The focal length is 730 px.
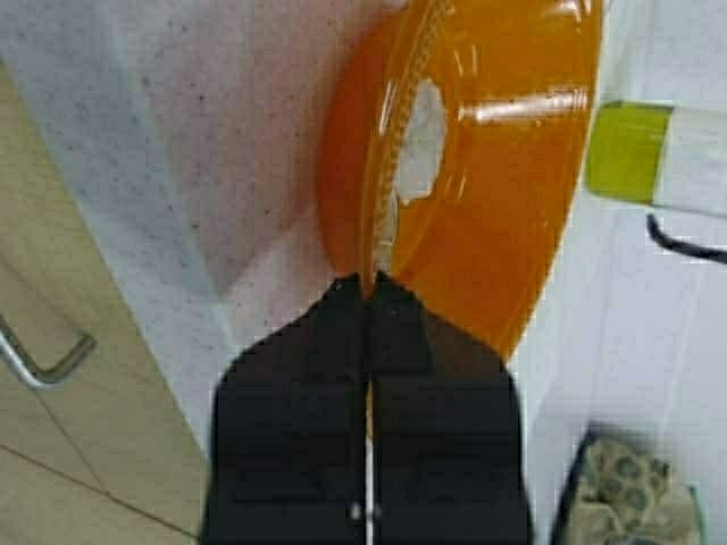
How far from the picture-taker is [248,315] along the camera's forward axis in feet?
0.64

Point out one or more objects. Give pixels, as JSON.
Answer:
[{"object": "oil", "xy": [625, 153]}, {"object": "patterned cloth", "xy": [631, 489]}, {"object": "handle", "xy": [31, 376]}, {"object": "pale shrimp", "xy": [423, 141]}]

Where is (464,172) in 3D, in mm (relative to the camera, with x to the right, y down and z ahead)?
(25, -31, 272)

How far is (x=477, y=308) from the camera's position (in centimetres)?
26.8

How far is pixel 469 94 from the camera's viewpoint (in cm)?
26.1

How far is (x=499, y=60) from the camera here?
25.6 centimetres

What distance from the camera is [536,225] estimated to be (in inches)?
11.04

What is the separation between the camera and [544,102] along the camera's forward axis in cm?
27.0

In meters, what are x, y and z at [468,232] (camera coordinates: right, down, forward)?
(0.027, -0.009, 0.274)

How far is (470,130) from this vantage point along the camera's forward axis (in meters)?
0.27

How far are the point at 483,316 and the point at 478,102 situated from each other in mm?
78

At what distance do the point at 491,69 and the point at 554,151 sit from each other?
42 millimetres

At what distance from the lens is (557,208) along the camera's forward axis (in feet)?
0.93

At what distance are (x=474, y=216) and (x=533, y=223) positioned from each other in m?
0.02
